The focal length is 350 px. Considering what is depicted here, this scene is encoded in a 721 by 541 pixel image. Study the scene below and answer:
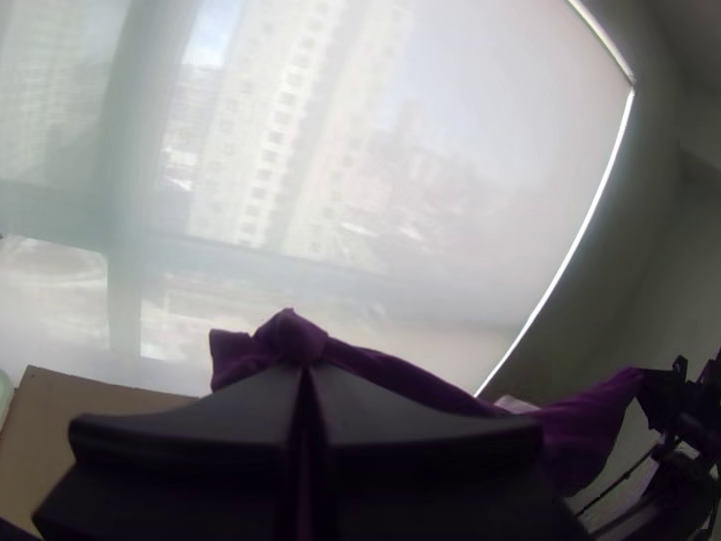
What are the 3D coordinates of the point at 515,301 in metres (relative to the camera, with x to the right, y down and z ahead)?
(0.552, 0.103, 1.135)

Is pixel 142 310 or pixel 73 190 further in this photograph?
pixel 142 310

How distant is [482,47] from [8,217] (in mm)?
1186

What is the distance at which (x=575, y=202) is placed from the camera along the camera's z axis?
3.338 feet

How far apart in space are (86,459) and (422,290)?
972 millimetres

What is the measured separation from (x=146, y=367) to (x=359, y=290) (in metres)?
0.623

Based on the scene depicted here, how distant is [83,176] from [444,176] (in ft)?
2.691

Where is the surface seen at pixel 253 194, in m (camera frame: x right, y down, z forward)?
(-0.220, -0.160, 0.688)

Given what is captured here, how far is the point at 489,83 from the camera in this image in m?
0.735

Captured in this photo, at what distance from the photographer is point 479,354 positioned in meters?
1.206

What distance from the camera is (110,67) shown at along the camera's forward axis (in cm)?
44.1

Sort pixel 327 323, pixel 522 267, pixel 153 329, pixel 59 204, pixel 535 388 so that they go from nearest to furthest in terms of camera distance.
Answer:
pixel 59 204 < pixel 153 329 < pixel 327 323 < pixel 522 267 < pixel 535 388

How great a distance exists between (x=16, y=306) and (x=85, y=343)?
0.754ft

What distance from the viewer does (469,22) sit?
64.2cm

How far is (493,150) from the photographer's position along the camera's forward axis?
0.827 m

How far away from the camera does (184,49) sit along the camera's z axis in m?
0.491

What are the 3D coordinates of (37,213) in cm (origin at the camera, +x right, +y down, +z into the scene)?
(-68.4, -13.1, 49.3)

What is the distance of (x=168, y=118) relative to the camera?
0.545 meters

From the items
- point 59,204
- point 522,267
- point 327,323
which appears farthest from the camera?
point 522,267

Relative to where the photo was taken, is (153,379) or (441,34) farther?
(153,379)

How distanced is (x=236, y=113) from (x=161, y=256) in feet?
1.155

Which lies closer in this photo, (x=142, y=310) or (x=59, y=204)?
(x=59, y=204)

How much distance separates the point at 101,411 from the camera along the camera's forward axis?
1.533 ft
